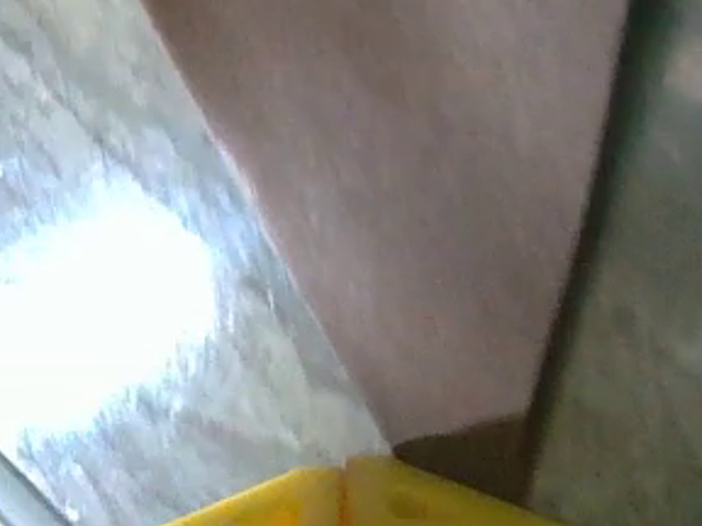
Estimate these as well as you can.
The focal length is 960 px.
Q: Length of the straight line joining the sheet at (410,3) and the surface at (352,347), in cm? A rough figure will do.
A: Around 3 centimetres
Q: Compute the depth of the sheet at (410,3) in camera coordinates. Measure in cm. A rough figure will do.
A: Around 6 centimetres
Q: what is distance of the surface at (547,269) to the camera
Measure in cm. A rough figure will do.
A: Around 7 centimetres
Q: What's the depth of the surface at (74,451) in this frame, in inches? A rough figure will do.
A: Around 6 inches
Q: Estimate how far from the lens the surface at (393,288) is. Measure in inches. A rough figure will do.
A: Around 3 inches
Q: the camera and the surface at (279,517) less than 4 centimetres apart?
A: No
